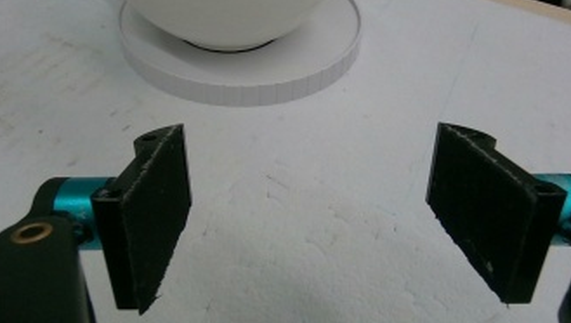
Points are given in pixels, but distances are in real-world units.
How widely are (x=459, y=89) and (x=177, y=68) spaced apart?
0.572 ft

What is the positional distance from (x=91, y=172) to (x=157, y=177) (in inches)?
4.47

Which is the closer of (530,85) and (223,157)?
(223,157)

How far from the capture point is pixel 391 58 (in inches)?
10.22

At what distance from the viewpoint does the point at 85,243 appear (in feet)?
0.26

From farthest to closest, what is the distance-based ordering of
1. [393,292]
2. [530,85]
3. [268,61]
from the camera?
[530,85] → [268,61] → [393,292]

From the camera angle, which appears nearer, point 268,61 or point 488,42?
point 268,61

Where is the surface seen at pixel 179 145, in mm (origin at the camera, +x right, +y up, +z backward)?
(-30, 5, -108)

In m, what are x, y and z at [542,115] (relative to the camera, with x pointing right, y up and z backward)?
(0.156, 0.028, -0.231)

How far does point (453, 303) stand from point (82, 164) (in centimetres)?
18.2

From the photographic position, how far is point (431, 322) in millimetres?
147

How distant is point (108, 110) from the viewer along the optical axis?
0.21 metres

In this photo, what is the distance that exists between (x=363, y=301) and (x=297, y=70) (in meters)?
0.14

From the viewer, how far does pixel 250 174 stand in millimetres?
188

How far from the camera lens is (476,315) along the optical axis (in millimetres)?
150

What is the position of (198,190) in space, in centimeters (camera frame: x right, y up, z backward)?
(-4.2, -1.4, -18.0)

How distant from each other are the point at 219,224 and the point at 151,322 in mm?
48

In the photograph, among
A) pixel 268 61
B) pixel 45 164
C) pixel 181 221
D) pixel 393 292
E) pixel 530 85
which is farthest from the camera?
pixel 530 85

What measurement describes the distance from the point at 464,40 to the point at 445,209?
22.2 centimetres

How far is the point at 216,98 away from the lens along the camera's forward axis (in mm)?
216

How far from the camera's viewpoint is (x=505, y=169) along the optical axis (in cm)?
8.1

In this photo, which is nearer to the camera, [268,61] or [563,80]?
[268,61]

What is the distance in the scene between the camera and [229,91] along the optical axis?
0.21 m
